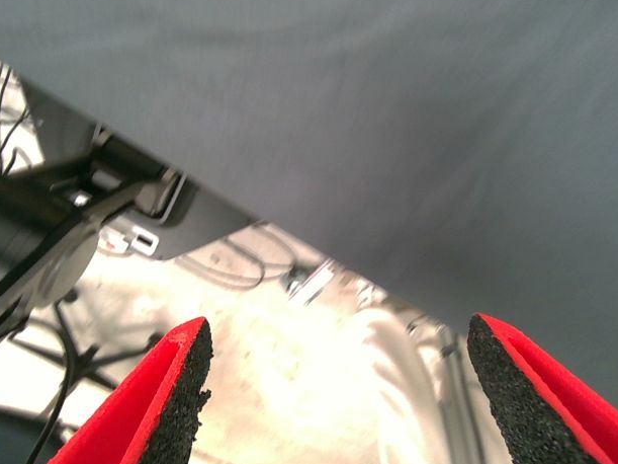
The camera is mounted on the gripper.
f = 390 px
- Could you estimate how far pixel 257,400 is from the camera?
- Estimated at 72.6 inches.
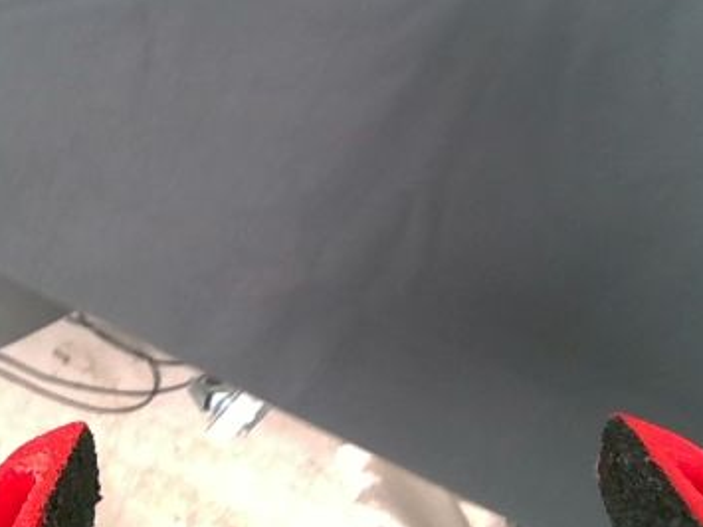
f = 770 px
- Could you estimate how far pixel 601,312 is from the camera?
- Estimated at 8.9 inches.
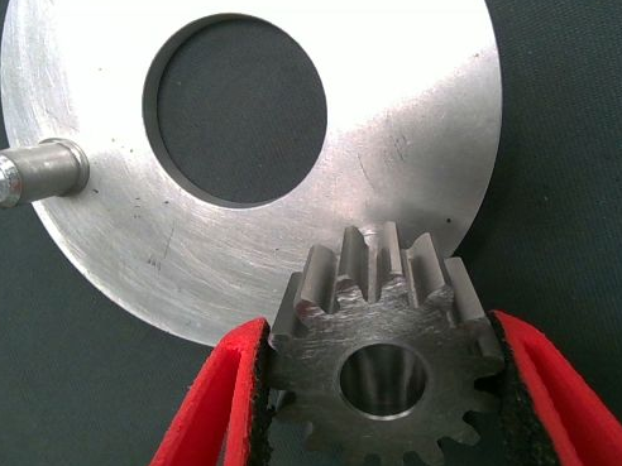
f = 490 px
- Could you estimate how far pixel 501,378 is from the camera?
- Estimated at 3.2 inches.
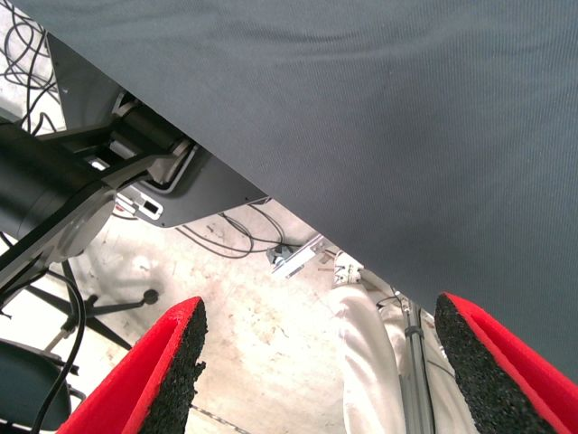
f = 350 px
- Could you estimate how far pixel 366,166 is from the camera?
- Estimated at 7.3 inches.
